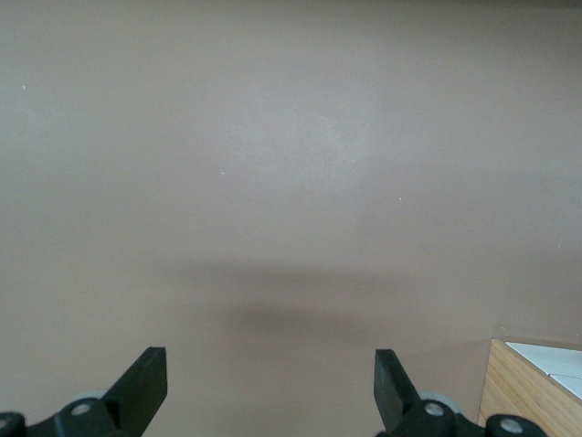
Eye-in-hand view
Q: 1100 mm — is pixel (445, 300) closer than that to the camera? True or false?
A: True.
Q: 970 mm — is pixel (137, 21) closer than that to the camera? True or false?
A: True.
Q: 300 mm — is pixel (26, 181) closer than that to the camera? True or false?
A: False.
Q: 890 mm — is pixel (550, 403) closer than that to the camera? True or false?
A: True.
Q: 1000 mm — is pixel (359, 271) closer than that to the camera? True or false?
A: True.
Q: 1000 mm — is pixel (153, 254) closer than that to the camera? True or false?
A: True.
